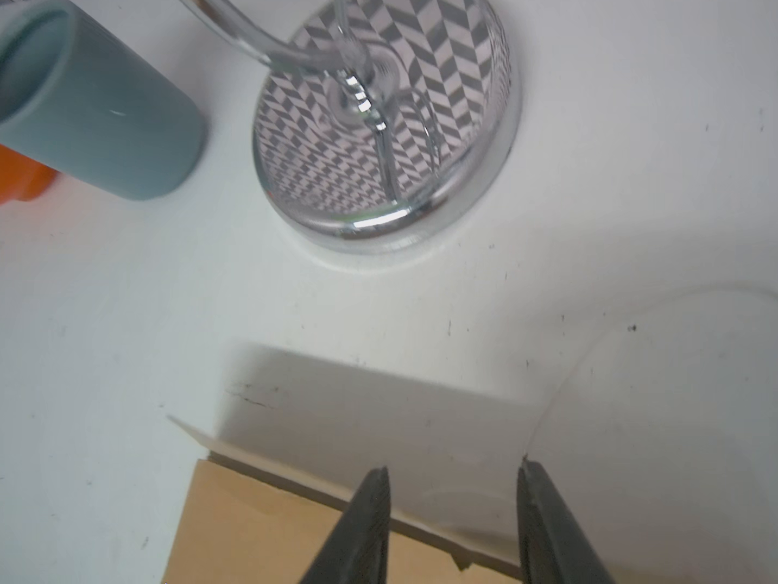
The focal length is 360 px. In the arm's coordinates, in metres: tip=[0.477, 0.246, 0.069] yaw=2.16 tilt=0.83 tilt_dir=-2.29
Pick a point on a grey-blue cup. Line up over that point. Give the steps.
Grey-blue cup: at (65, 98)
Going straight down, the gripper lands at: (475, 454)
Offset right in the image ≈ -0.180 m
Offset up in the image ≈ 0.145 m
Image right, in the arm's axes = (cos(yaw), sin(yaw)) = (cos(2.16), sin(2.16)) = (-0.556, 0.831)
Image up, in the arm's axes = (-sin(yaw), cos(yaw)) = (-0.831, -0.556)
Move = offset right × image right + offset up × image up = -0.180 × (-0.556, 0.831) + 0.145 × (-0.831, -0.556) = (-0.020, -0.230) m
Target = tip + move = (0.477, 0.246) + (-0.020, -0.230) = (0.457, 0.016) m
Distance to move = √((-0.020)² + (-0.230)²) = 0.231 m
Lined up before the move (within 0.02 m)? 0.231 ≥ 0.02, so no
